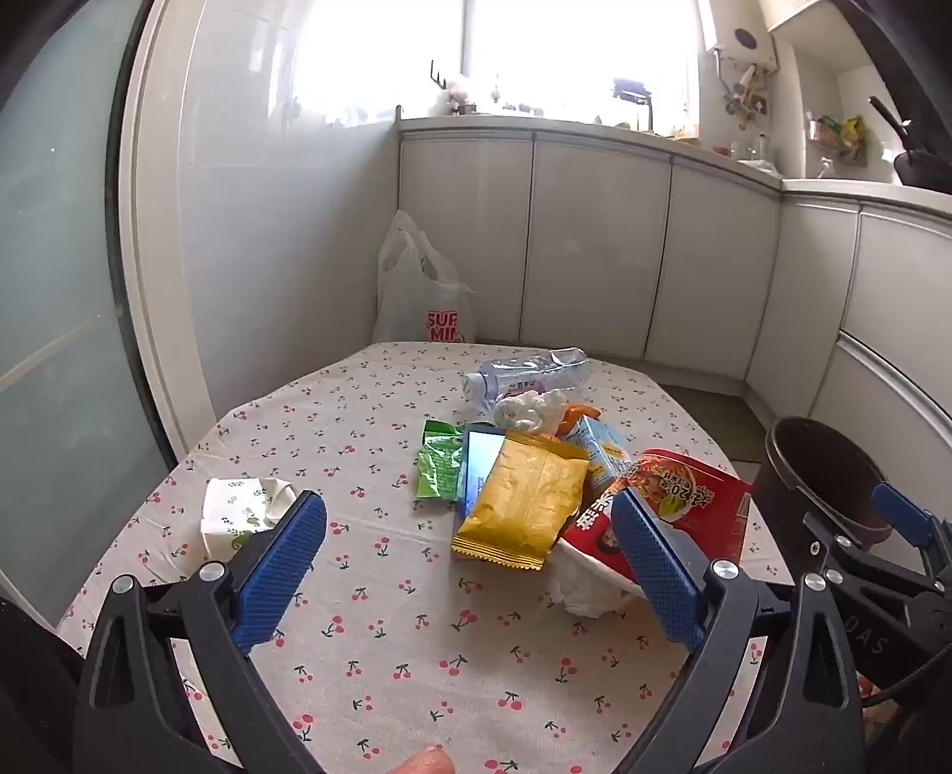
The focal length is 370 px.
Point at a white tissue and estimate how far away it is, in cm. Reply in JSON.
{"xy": [527, 412], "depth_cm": 36.6}
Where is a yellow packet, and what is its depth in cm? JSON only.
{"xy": [530, 493], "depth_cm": 24.4}
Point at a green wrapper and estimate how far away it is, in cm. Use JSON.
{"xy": [441, 452], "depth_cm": 34.0}
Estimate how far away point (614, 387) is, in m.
0.506
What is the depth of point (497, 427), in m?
0.373
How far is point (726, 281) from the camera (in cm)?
86.5
